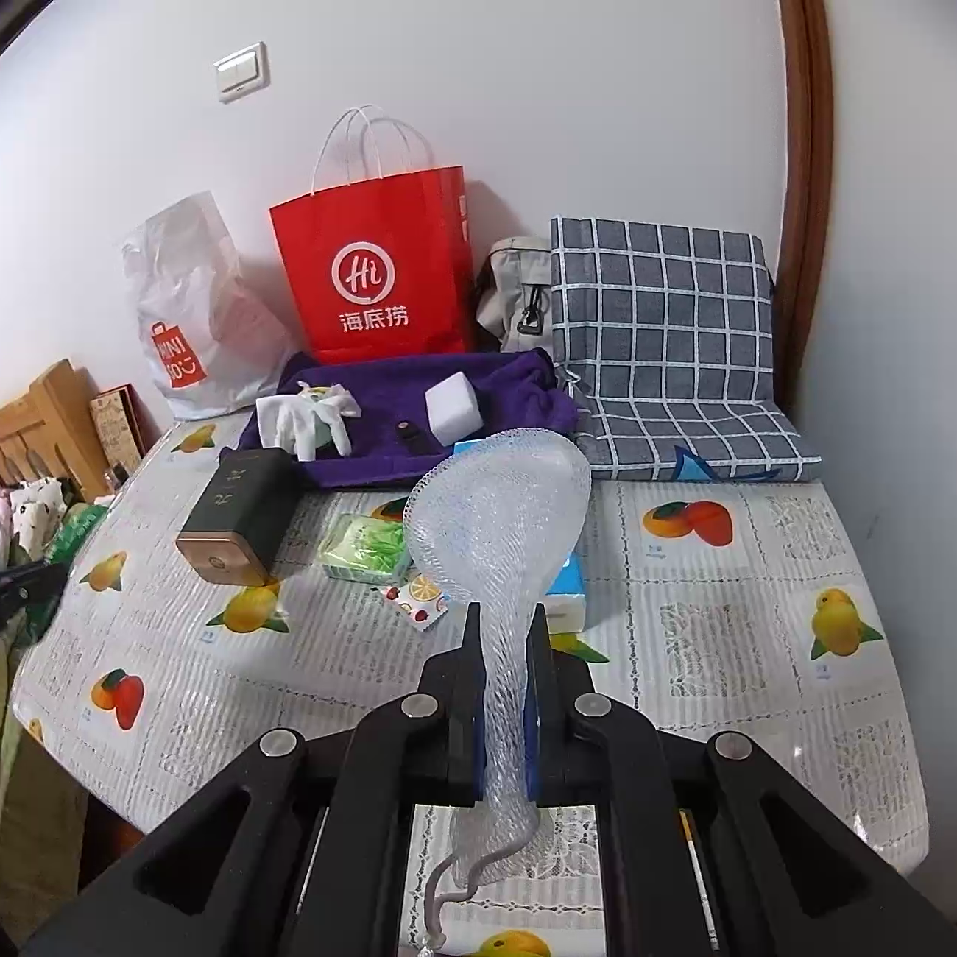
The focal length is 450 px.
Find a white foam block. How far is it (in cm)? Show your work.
Location: (453, 410)
Edges: (428, 423), (475, 396)
Apparent size = sqrt((475 - 428)^2 + (423 - 396)^2) = 54 px
Real size ≈ 5.7 cm
Distance = focal length * real size / apparent size = 450 * 5.7 / 54 = 47.5 cm
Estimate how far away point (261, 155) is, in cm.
45.7
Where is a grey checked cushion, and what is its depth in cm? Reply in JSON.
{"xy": [662, 313], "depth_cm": 45.7}
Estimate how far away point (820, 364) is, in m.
0.540
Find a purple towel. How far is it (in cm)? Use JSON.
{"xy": [518, 393], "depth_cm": 49.5}
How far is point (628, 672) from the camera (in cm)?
28.8
